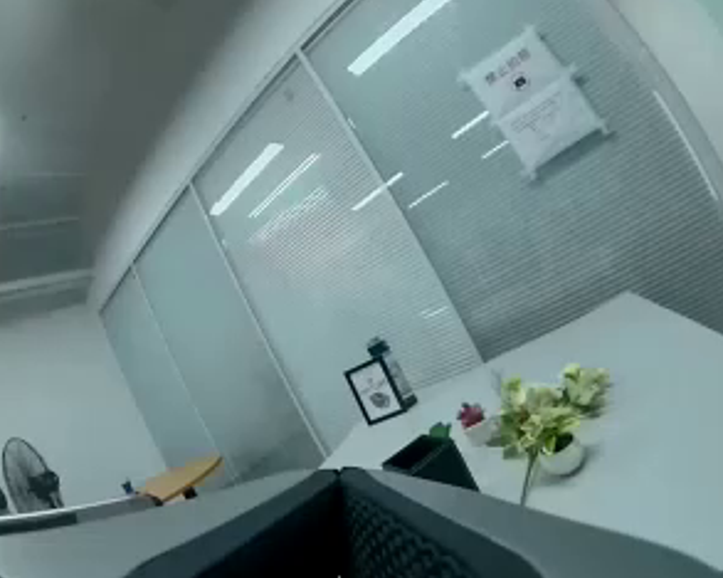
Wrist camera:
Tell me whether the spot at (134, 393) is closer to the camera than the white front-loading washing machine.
This photo doesn't show any white front-loading washing machine.

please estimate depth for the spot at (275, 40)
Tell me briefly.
The estimated depth of the spot at (275, 40) from the camera is 180 cm.

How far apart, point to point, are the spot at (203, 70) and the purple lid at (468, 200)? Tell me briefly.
The camera can't see the purple lid from here.

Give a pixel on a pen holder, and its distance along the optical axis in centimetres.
(433, 453), 49 cm

